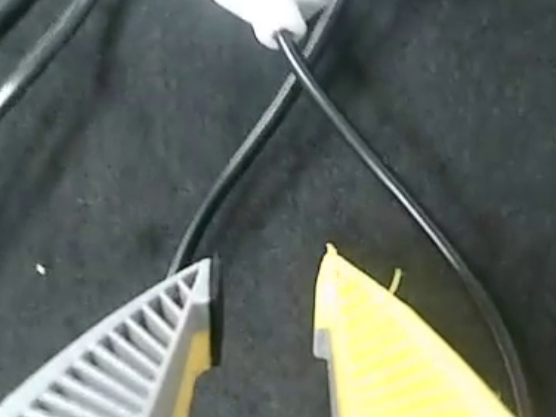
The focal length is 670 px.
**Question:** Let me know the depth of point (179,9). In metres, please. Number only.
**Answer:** 0.172

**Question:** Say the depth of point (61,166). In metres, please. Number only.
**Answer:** 0.174

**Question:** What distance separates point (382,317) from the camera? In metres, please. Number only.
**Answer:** 0.112

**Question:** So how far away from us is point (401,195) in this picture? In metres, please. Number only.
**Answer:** 0.143

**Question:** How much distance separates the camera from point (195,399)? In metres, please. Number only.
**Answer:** 0.154

